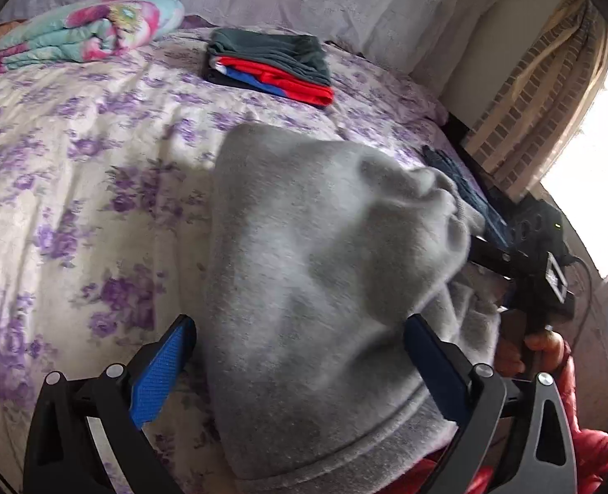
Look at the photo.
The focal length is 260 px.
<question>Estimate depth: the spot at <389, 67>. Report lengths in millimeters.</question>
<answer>727 mm</answer>
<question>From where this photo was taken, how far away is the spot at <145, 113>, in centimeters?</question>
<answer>22 cm</answer>
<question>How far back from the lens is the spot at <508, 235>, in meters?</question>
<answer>0.49 m</answer>
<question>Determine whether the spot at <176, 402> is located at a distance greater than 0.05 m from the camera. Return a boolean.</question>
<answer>True</answer>
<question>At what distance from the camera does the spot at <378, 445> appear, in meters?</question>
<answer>0.07 m</answer>
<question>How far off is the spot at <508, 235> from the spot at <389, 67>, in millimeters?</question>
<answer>702 mm</answer>
